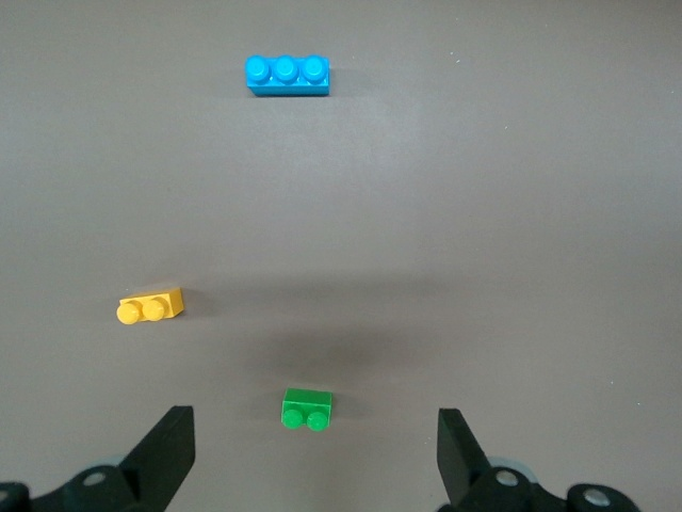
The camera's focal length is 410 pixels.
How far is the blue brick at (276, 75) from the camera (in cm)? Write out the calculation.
Physical span ≈ 9.1 cm
Edges: (246, 75), (328, 75)
Apparent span = 328 − 246 = 82 px
Depth = focal length × physical span / apparent span = 410 × 9.1 / 82 = 45.5 cm
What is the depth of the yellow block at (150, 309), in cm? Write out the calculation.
Physical span ≈ 3.5 cm
Edges: (147, 292), (152, 320)
Apparent span = √((152 − 147)² + (320 − 292)²) = 28 px
Depth = focal length × physical span / apparent span = 410 × 3.5 / 28 = 51.2 cm
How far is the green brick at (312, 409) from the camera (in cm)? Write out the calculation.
Physical span ≈ 6.2 cm
Edges: (283, 407), (331, 411)
Apparent span = √((331 − 283)² + (411 − 407)²) = 48 px
Depth = focal length × physical span / apparent span = 410 × 6.2 / 48 = 53.0 cm
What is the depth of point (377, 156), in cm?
52.3
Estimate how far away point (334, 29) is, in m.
0.498
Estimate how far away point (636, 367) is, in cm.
57.5
